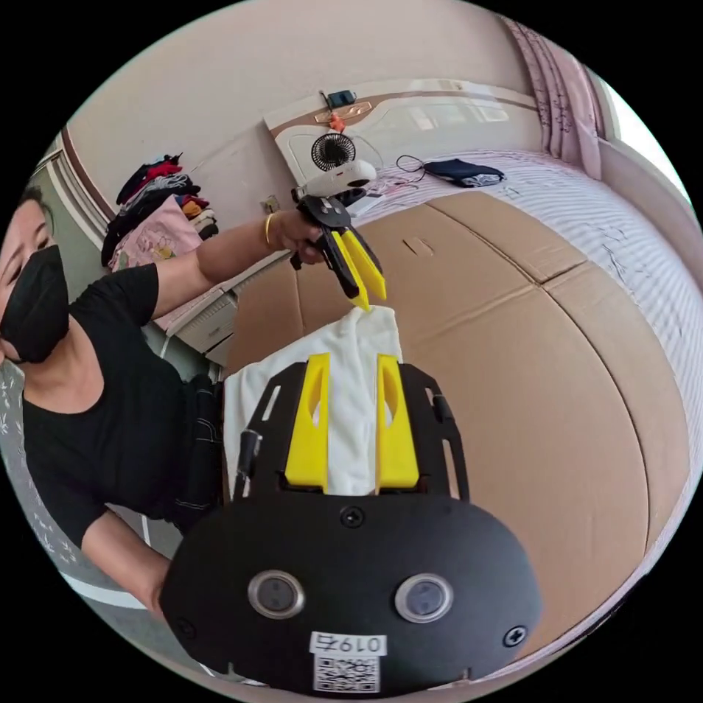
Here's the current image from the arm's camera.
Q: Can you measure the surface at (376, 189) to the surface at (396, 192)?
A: 16 centimetres
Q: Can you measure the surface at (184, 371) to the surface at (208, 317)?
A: 72 centimetres
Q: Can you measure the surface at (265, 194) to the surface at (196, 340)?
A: 150 centimetres
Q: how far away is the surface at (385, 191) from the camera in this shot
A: 114 centimetres
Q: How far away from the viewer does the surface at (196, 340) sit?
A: 164 centimetres
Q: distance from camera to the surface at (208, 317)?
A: 149 centimetres
